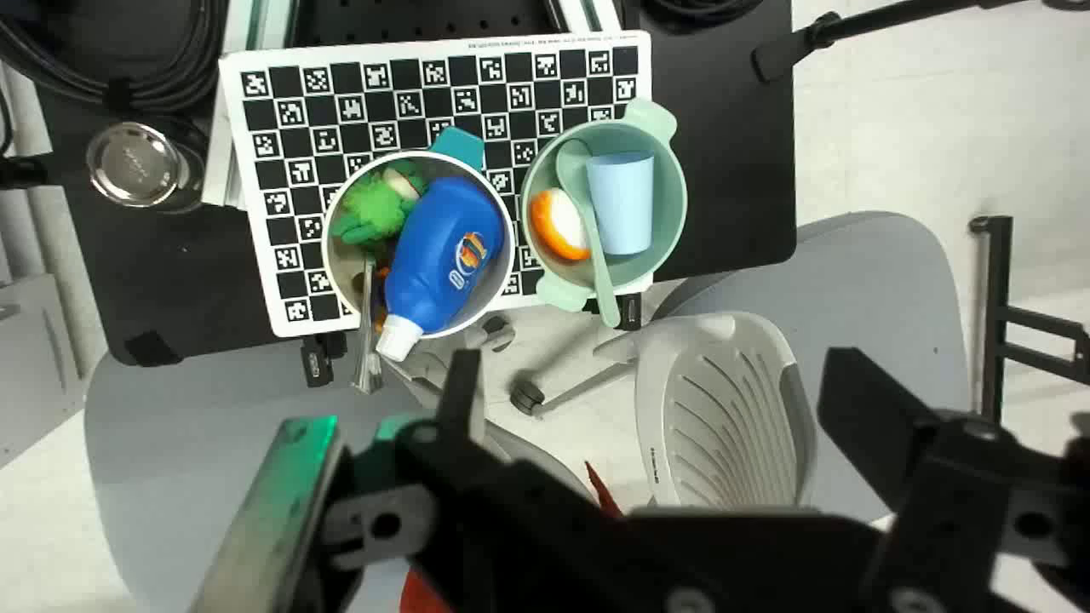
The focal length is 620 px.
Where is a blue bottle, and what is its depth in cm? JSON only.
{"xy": [452, 232], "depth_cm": 46.2}
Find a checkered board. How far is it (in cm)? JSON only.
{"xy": [330, 105], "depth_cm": 49.6}
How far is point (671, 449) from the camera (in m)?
0.81
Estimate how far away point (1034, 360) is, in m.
1.70
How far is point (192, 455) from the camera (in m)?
0.82
